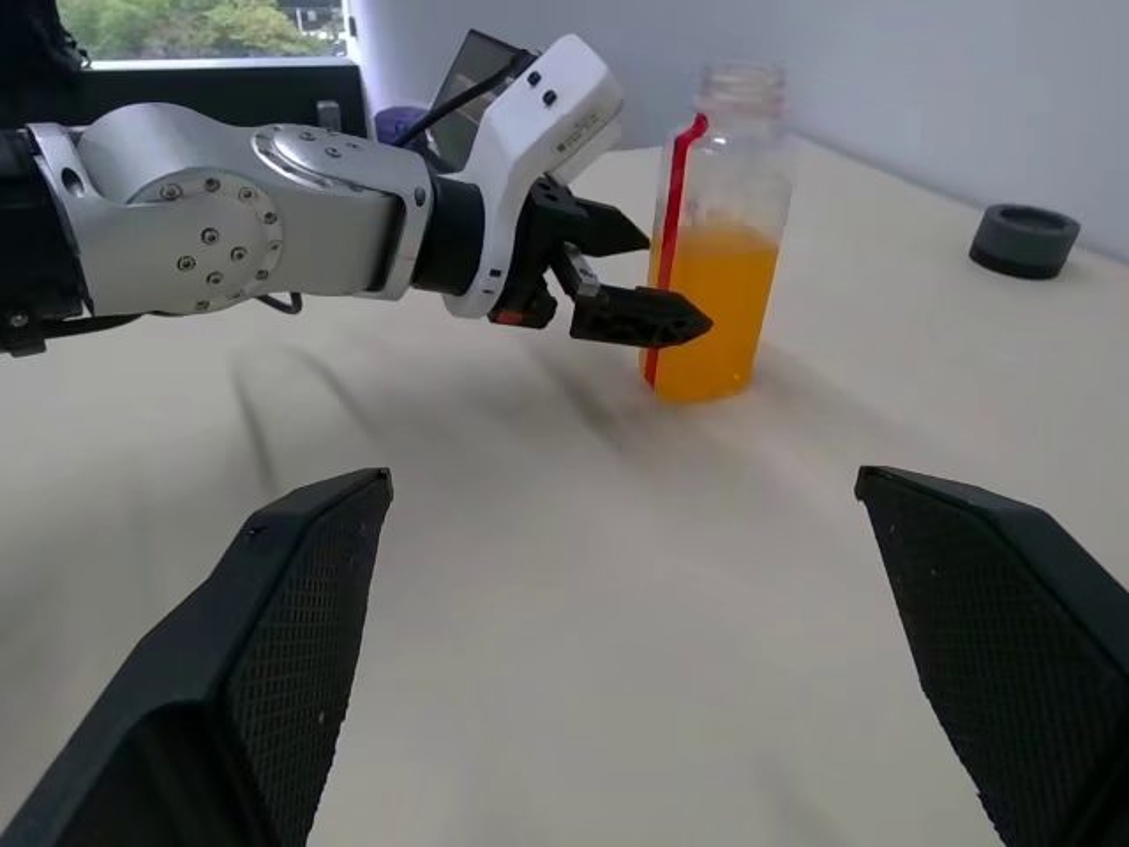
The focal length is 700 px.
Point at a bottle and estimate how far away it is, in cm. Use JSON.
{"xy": [727, 166], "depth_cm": 29.5}
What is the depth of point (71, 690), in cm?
22.7
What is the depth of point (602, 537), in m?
0.29
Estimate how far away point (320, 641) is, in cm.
7.5
